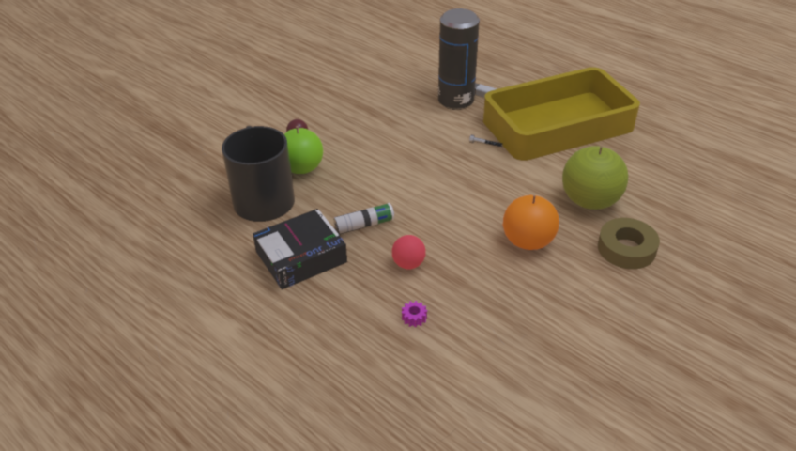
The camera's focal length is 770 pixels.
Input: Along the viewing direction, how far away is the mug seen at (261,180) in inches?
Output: 35.0 inches
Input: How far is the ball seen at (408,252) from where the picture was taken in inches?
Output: 33.2 inches
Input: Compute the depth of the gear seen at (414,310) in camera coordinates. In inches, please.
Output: 32.1 inches
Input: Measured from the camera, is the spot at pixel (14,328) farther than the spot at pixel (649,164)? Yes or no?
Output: No
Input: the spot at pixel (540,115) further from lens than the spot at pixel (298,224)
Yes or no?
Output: Yes
